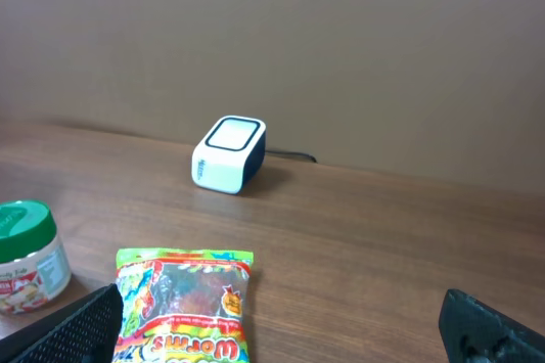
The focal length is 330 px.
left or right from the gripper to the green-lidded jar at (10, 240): left
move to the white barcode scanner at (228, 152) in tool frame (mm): 82 left / 96 down / 402 forward
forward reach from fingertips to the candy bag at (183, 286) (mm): 155
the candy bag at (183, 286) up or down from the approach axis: down
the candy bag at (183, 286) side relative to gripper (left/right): left
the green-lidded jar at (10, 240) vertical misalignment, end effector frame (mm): 84 down
